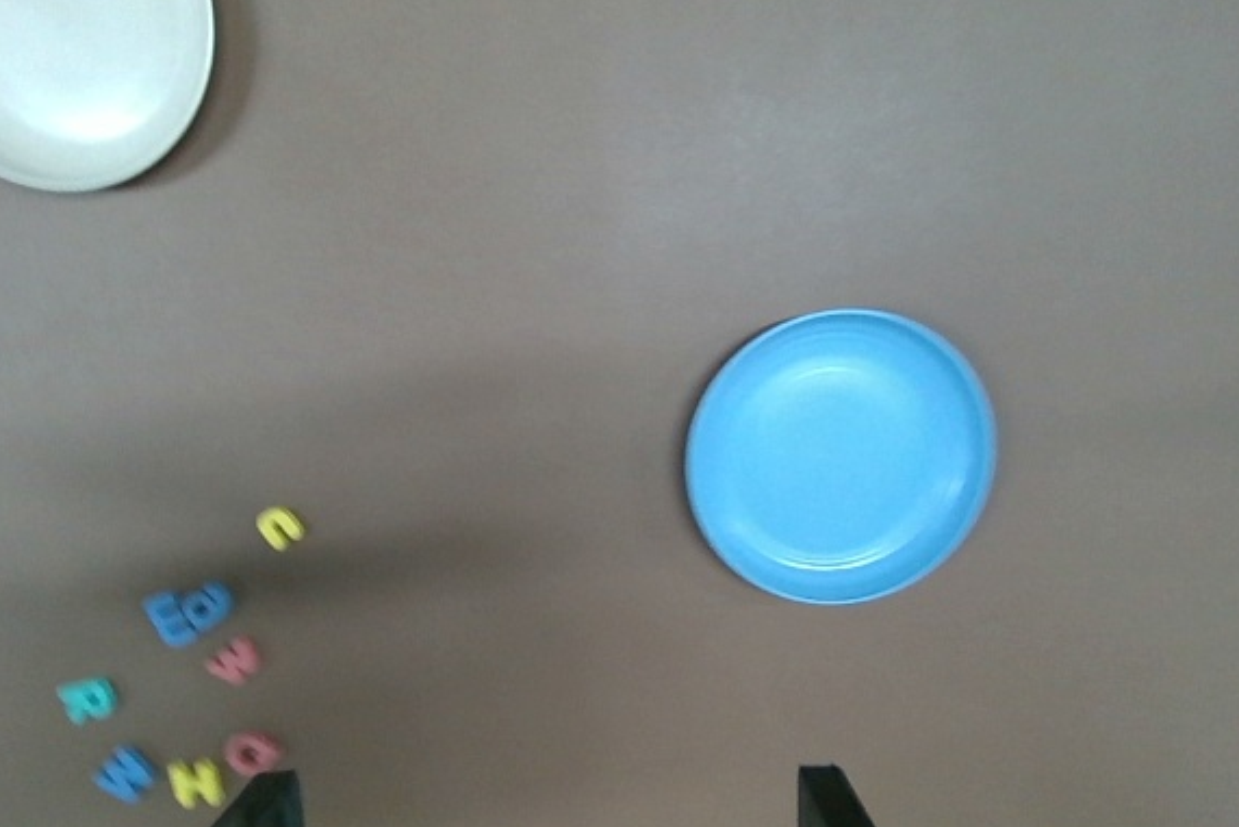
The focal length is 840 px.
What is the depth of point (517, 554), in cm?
58.7
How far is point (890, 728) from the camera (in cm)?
61.8
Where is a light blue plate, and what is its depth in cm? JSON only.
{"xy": [842, 437], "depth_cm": 56.2}
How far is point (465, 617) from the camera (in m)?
0.599
